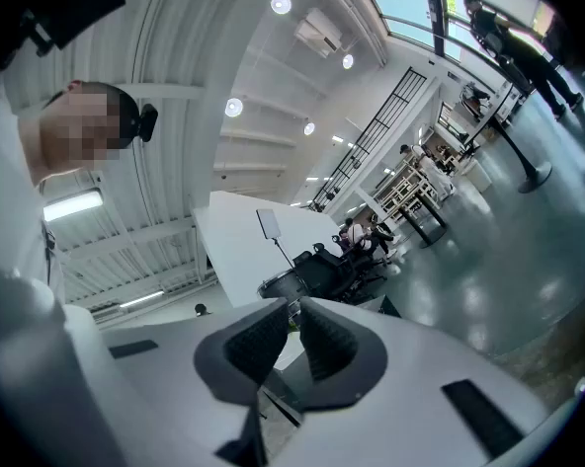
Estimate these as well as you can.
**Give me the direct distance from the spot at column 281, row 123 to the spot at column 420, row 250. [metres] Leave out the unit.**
6.54

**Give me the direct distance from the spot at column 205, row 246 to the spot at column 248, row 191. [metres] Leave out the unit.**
5.89

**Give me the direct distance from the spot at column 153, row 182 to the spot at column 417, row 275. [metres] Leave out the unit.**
3.68

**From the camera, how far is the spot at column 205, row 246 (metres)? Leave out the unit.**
1.87

